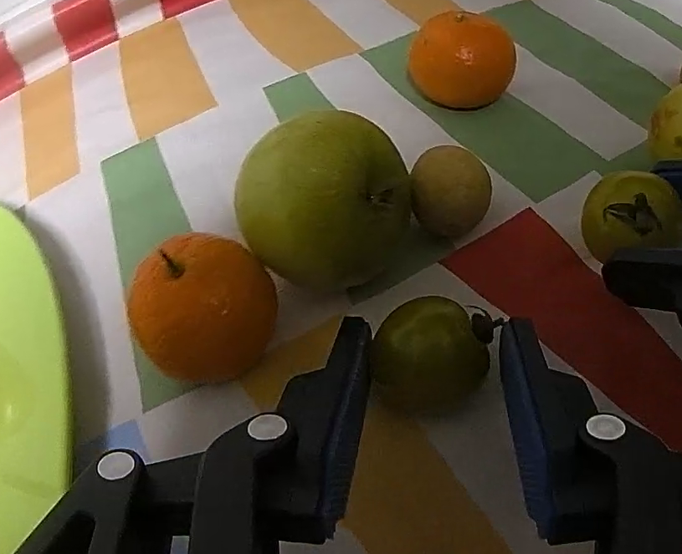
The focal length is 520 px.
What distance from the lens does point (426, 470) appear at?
12.1 cm

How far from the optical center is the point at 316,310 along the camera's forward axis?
0.150 meters

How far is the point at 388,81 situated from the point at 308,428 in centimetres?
16.4

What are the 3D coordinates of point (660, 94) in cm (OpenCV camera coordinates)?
(14.1, -7.9, 18.5)

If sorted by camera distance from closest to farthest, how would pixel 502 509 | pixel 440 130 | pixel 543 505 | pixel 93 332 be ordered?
pixel 543 505 → pixel 502 509 → pixel 93 332 → pixel 440 130

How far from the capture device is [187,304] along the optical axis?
0.393ft

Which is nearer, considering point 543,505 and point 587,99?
point 543,505

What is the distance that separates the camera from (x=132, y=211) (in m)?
0.181

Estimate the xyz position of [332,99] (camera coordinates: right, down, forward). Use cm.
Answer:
(-0.5, -7.3, 20.3)

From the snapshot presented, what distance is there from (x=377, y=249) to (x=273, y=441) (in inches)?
2.67

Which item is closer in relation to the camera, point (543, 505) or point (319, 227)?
point (543, 505)

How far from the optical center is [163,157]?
196 mm

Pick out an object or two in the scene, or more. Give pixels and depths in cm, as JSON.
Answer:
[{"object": "dark green fruit", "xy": [431, 353], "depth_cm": 11.1}, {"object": "green plate", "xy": [7, 302], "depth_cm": 14.8}]

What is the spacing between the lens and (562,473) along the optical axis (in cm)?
7.1

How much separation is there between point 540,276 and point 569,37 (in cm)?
14.5

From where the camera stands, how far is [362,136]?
130 mm

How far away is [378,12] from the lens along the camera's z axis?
9.49 inches

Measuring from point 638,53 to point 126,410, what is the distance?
0.262 metres
